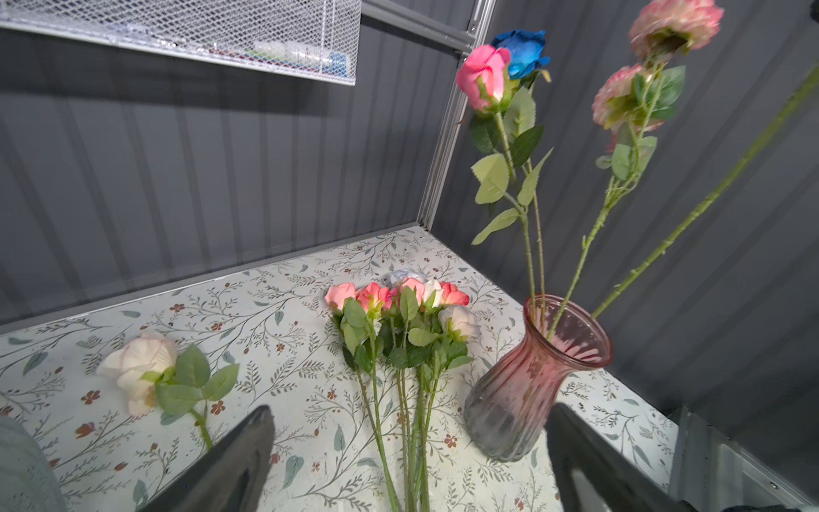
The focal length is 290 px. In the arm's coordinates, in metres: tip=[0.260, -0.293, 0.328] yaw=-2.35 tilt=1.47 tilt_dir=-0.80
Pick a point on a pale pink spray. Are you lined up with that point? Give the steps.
Pale pink spray: pixel (675, 21)
Going straight down, the gripper lands: below the image
Gap right in the image ≈ 0.247 m
Gap up in the image ≈ 0.317 m
Image right, in the arm's axes = (cos(yaw), sin(yaw)) = (cos(-2.35), sin(-2.35)) = (-0.703, -0.711)
Image up, in the arm's axes = (-sin(yaw), cos(yaw)) = (0.711, -0.703)
Move = gap right × image right + gap up × image up = 0.247 × (-0.703, -0.711) + 0.317 × (0.711, -0.703) = (0.052, -0.398) m
New position = tip + move = (0.260, -0.293) + (0.052, -0.398) = (0.312, -0.691) m
Length of the move = √(0.052² + (-0.398)²) = 0.401 m
Lined up (within 0.02 m)? 0.401 ≥ 0.02, so no
